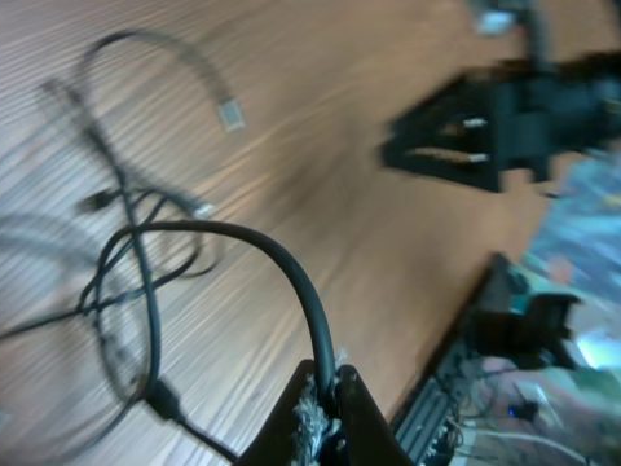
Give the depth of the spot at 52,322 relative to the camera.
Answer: Roughly 0.343 m
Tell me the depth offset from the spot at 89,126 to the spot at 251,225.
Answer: Roughly 0.072 m
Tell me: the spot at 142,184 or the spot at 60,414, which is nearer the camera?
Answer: The spot at 60,414
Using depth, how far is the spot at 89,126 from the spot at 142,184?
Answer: Roughly 0.065 m
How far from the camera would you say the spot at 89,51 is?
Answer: Roughly 0.381 m
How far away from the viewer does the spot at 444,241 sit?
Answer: Roughly 0.612 m
